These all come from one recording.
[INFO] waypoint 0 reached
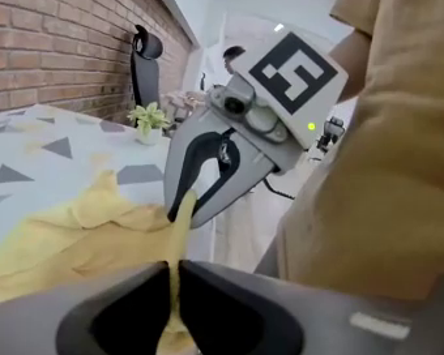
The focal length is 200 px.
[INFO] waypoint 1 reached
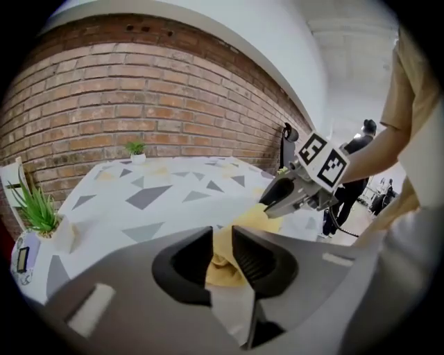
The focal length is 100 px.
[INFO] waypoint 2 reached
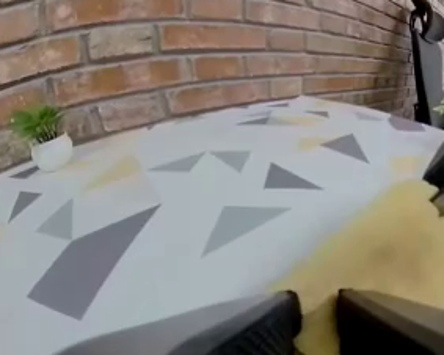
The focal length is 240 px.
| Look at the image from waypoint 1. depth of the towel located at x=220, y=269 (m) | 0.113 |
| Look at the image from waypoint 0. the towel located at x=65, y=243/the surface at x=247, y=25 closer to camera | towel located at x=65, y=243 |
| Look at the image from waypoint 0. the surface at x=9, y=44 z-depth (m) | 0.246 |
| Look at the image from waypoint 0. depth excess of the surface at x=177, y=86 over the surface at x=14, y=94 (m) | 1.942 |
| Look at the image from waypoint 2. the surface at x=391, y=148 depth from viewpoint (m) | 0.267 |
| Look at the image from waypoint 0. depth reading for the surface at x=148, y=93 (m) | 0.940 |
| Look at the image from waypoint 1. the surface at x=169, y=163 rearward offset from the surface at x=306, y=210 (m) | 0.154 |
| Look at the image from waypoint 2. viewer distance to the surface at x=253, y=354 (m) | 0.070 |
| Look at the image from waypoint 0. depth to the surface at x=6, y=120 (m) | 0.280 |
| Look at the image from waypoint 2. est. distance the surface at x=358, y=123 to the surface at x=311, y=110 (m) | 0.121 |
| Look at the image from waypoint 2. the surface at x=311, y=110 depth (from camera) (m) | 0.470 |
